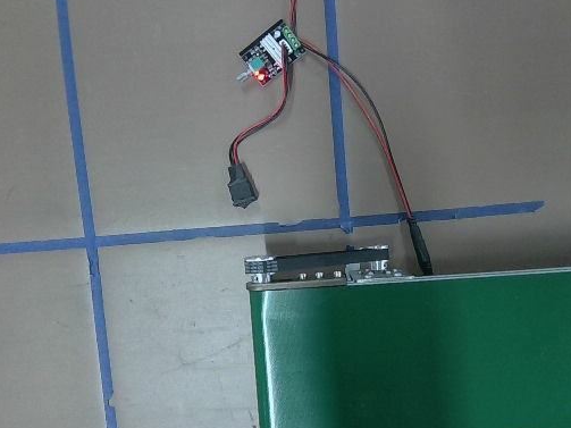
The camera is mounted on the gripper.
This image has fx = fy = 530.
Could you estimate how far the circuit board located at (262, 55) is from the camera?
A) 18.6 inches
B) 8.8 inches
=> A
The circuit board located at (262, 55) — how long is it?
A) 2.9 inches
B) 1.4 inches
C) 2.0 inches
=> C
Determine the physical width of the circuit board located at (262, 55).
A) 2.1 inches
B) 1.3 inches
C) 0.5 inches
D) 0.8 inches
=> B
